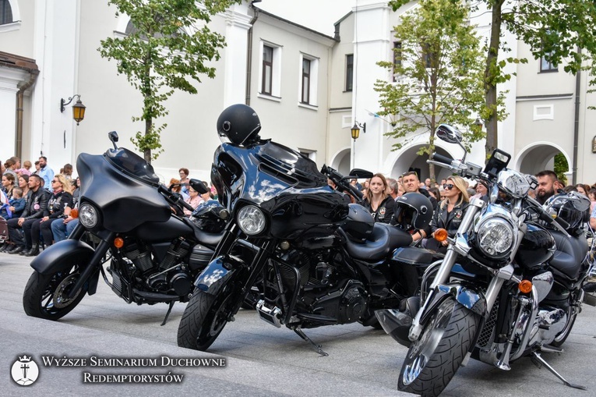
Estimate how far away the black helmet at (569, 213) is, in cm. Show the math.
Edges: (542, 205), (590, 205)
True size ≈ 34.2 cm
Size in pixels = 590 − 542 = 48 px
Focal length ≈ 750 px
Depth = focal length × true size / size in pixels = 750 × 34.2 / 48 = 534.4 cm
